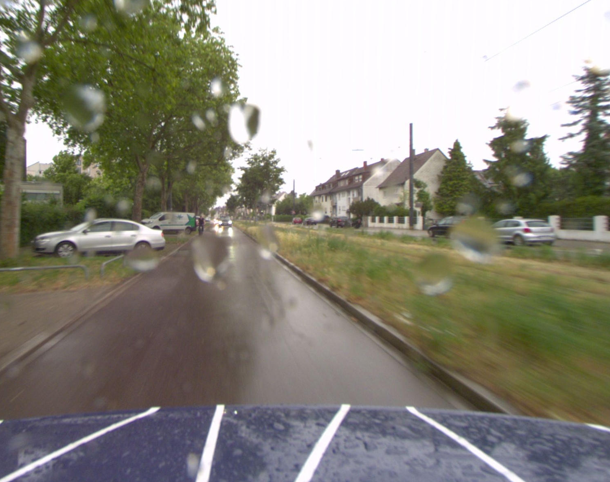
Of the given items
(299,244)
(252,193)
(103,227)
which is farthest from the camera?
(252,193)

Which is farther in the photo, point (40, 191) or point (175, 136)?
point (40, 191)

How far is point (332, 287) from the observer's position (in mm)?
7812

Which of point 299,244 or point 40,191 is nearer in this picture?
point 299,244

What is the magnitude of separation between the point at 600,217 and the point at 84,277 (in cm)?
2723

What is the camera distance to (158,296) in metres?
7.34

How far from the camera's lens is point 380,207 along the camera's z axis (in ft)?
170

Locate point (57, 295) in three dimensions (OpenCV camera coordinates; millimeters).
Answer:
(-5069, 1151, 6702)

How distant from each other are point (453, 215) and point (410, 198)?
29.6 ft

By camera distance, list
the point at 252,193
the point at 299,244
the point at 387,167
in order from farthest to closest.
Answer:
the point at 387,167 → the point at 252,193 → the point at 299,244

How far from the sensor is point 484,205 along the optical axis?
3290cm

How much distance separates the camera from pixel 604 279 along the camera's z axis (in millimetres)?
11219

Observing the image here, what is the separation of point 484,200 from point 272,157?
17.6 metres

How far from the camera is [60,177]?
32.3m

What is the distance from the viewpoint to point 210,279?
31.6 feet

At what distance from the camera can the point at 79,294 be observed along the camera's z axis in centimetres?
700

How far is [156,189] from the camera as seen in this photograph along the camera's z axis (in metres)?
46.9

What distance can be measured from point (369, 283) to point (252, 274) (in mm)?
3861

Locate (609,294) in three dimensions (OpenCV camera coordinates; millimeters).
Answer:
(5776, 1024, 9025)

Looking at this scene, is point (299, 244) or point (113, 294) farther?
point (299, 244)

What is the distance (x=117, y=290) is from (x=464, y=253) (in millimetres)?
14765

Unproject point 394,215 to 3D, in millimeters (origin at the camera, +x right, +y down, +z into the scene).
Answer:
(9978, -3197, 48603)

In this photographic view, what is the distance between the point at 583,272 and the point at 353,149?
29.6m
